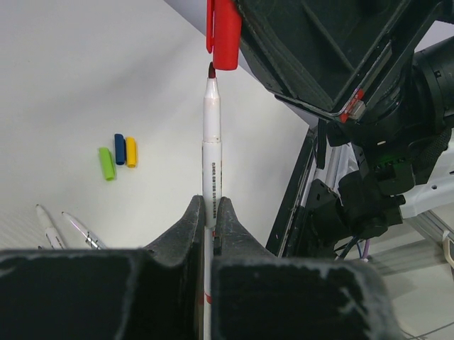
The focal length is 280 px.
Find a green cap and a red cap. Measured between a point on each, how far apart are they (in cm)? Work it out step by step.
Green cap: pixel (106, 159), depth: about 33.7 cm
Red cap: pixel (223, 17), depth: about 10.9 cm
Difference in the image plane: about 15.1 cm
Depth difference = 33.7 - 10.9 = 22.8 cm
Distance = sqrt(difference in the image plane^2 + depth difference^2) = sqrt(15.1^2 + 22.8^2) = 27.3 cm
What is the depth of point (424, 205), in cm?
33.5
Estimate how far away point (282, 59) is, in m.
0.126
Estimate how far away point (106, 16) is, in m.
0.472
